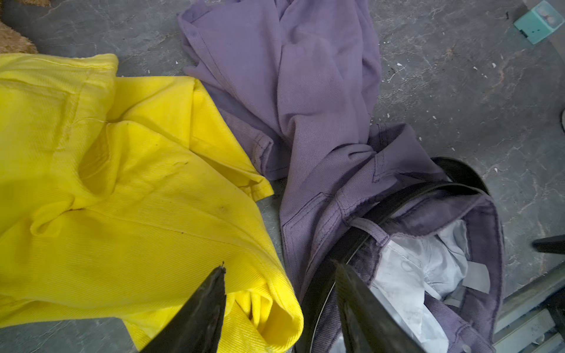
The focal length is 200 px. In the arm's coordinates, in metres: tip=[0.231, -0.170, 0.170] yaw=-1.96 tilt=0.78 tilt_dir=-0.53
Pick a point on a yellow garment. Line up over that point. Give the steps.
Yellow garment: pixel (132, 184)
Going straight down, the gripper lands at: (269, 260)
Offset right in the picture ~ -0.131 m
Offset up in the picture ~ 0.062 m
Picture right, in the arm's axes = (cos(yaw), sin(yaw)) = (cos(-1.96), sin(-1.96)) = (-0.379, -0.925)
Picture up, in the arm's axes = (-sin(yaw), cos(yaw)) = (0.925, -0.379)
Move = offset right * picture right + offset up * picture up = -0.131 * (-0.379, -0.925) + 0.062 * (0.925, -0.379) = (0.107, 0.098) m
New position = tip + move = (0.231, -0.170) + (0.107, 0.098) = (0.338, -0.072) m
Distance to move = sqrt(0.107**2 + 0.098**2) = 0.145 m
Lined up before moving (within 0.02 m)? 0.145 >= 0.02, so no
